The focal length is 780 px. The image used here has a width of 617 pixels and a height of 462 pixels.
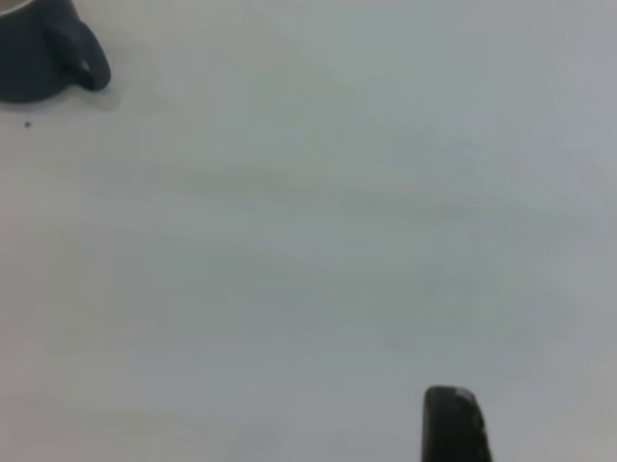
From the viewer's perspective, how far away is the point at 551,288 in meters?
0.52

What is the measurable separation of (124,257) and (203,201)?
0.217 feet

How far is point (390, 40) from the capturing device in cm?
62.4

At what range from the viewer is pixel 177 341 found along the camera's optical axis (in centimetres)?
50.1

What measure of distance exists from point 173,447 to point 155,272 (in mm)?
117

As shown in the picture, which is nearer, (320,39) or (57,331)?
(57,331)

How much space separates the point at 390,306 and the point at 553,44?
26.7 centimetres

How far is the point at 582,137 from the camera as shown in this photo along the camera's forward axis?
0.58 m

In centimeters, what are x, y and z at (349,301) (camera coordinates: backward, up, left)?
(-51.4, -4.6, -2.7)

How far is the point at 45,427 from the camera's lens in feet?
1.56

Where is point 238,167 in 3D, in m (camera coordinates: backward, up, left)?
(-0.565, 0.046, 0.051)

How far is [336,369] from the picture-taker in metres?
0.49

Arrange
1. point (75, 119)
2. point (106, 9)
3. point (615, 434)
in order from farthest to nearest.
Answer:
point (106, 9), point (75, 119), point (615, 434)

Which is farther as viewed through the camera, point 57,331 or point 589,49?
point 589,49

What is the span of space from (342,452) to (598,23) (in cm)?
40.4

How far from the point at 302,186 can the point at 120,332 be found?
159 millimetres

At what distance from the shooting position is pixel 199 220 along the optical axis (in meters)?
0.54

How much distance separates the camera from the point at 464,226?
0.54 m

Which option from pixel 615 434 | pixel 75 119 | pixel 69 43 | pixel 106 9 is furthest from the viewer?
pixel 106 9

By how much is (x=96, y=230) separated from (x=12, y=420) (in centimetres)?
13.4

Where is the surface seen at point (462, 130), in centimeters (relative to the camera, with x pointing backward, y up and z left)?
(-58.2, 7.5, -11.5)

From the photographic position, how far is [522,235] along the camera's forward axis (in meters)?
0.54
